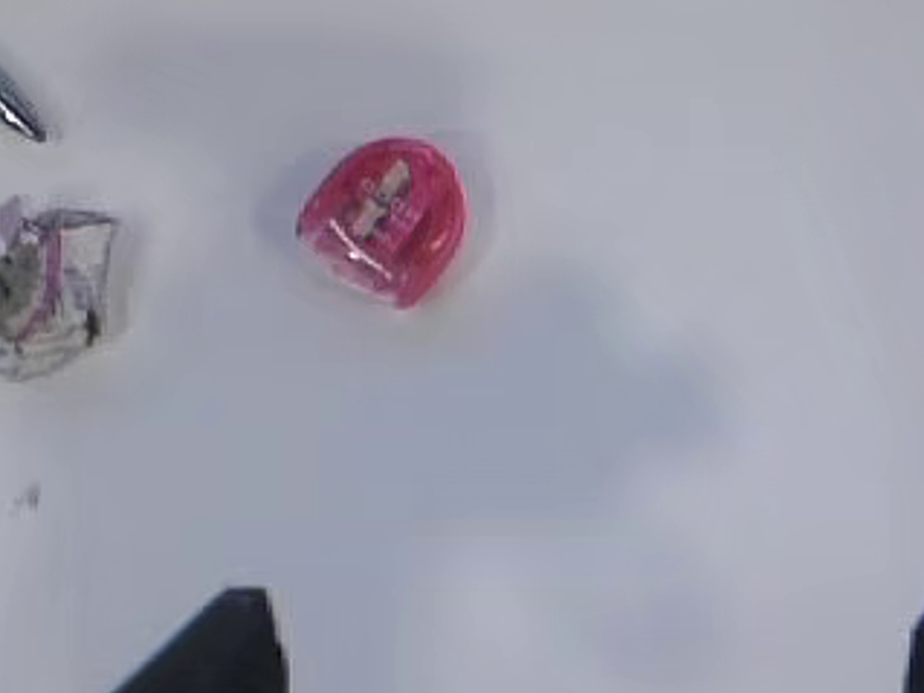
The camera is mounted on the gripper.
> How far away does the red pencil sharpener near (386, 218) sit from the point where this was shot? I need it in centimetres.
35.8 centimeters
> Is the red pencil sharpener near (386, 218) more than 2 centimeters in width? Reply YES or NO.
YES
